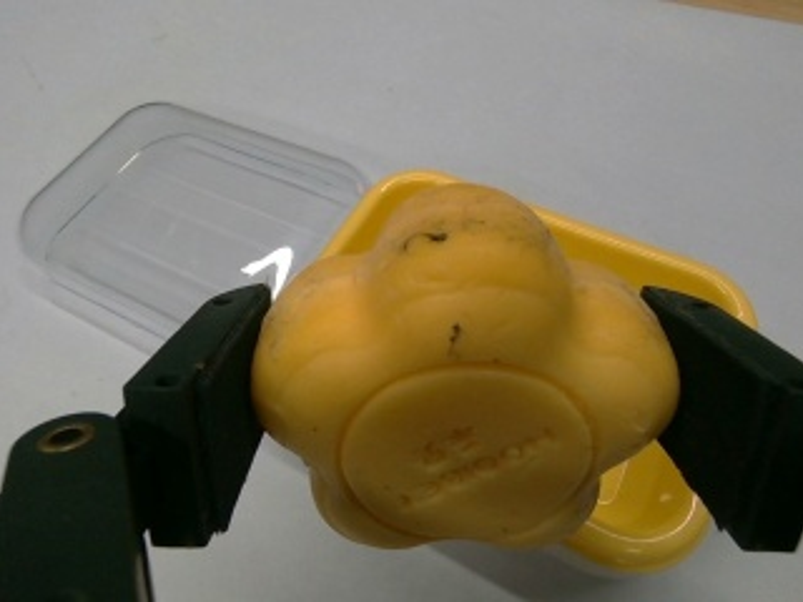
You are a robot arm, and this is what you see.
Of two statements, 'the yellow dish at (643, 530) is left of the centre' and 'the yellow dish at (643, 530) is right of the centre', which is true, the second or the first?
the second
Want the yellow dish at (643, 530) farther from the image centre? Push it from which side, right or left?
left
